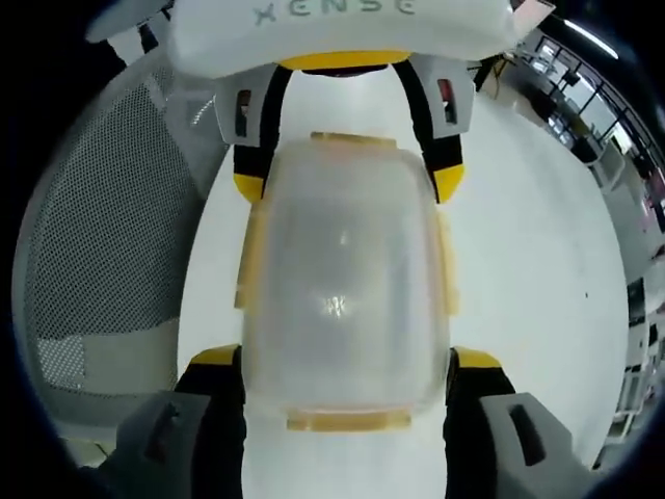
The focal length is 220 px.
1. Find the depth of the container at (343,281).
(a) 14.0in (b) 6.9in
(b) 6.9in
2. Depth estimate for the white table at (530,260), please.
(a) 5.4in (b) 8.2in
(b) 8.2in
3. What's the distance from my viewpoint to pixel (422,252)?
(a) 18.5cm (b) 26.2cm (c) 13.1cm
(a) 18.5cm
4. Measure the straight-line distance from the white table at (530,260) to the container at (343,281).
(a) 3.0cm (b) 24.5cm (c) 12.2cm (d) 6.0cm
(b) 24.5cm
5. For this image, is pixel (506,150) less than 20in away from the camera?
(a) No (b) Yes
(b) Yes
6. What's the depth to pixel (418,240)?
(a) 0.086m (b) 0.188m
(b) 0.188m
